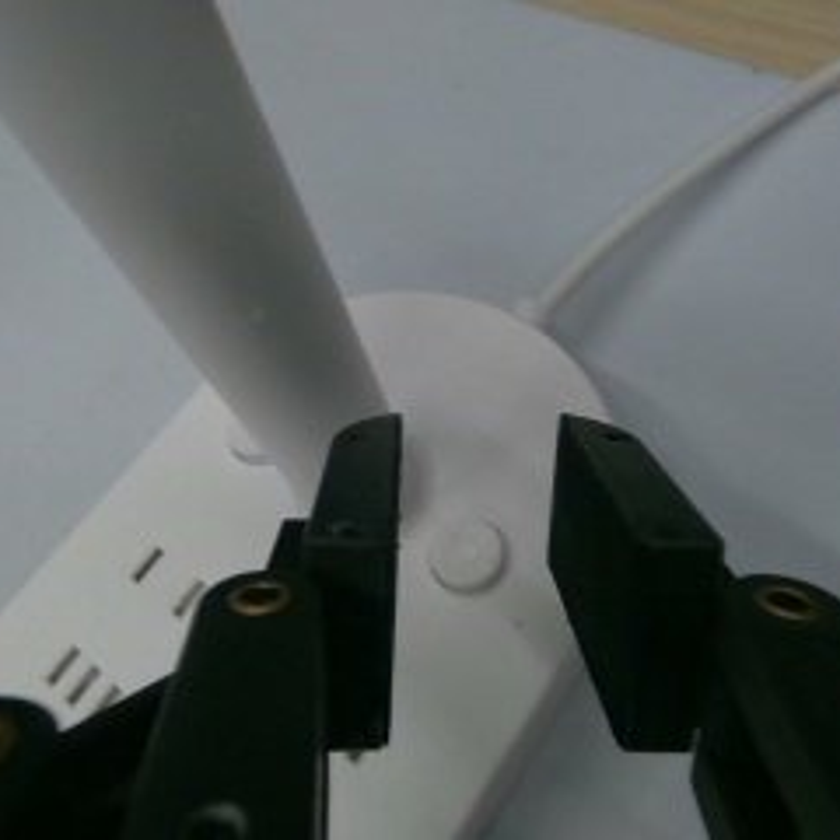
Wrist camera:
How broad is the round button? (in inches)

0.5

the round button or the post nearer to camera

post

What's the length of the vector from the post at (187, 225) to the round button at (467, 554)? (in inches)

3.2

